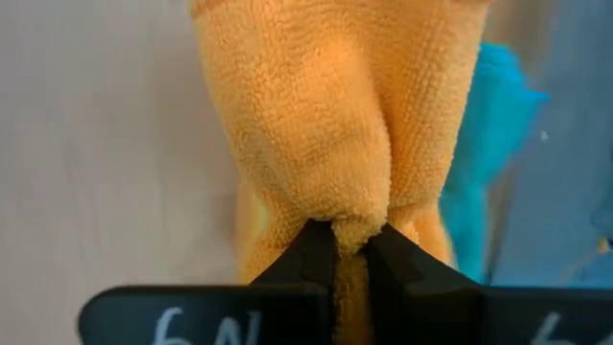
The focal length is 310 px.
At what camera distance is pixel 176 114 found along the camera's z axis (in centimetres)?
18.4

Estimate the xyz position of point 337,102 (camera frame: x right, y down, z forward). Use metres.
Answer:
(0.009, -0.020, 0.087)

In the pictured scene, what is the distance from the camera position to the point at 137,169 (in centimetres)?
18.3

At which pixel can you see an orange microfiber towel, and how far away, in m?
(335, 126), 0.087 m

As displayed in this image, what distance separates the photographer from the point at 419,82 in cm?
8.8

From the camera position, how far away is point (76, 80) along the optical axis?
0.525 feet

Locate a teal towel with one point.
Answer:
(488,144)

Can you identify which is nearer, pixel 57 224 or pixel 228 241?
pixel 57 224

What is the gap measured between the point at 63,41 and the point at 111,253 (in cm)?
12.1

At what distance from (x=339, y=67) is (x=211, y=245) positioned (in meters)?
0.169

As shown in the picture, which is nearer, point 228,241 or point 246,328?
point 246,328

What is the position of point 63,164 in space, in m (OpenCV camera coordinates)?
(-0.132, -0.005, 0.168)

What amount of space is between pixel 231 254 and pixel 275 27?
178 mm

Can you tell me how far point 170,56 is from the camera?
174mm

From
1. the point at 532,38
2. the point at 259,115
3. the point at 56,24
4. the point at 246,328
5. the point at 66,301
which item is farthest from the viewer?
the point at 532,38

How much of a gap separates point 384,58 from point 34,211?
0.642 feet

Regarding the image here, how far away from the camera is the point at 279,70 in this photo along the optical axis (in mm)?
86

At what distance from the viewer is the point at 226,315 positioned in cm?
3.6

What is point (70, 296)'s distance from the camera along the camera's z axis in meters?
0.188
